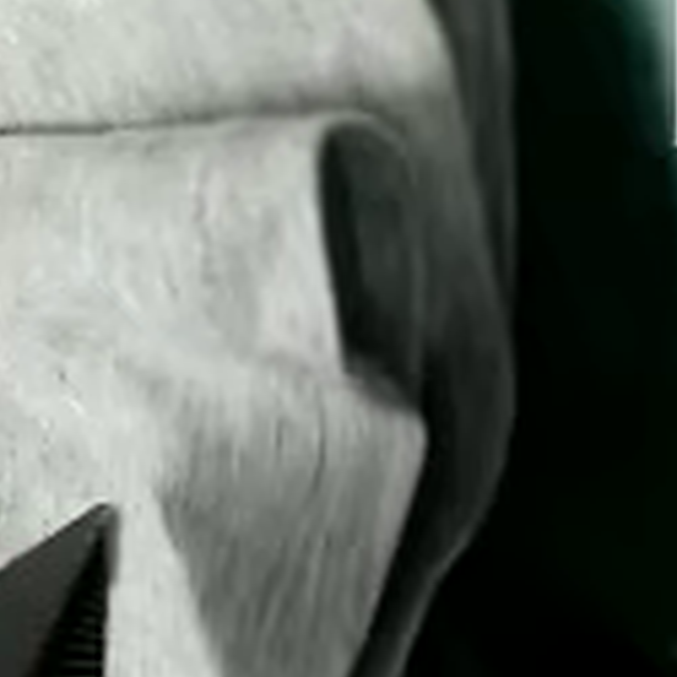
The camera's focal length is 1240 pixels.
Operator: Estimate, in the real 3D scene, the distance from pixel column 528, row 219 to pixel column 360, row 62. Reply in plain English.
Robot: About 2.2 cm.
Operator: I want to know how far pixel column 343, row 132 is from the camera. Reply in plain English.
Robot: About 11.3 cm from the camera.
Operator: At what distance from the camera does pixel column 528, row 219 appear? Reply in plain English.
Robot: The camera is 12.1 cm from pixel column 528, row 219.
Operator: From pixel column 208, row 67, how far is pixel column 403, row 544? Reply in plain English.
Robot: Estimated: 5.3 cm.
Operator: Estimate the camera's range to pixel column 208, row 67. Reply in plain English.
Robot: Depth: 12.9 cm.
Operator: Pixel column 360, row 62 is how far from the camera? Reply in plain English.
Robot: Close to 11.5 cm.
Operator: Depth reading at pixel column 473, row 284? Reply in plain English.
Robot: 11.9 cm from the camera.
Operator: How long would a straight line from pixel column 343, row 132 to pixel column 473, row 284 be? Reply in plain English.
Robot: Roughly 1.9 cm.
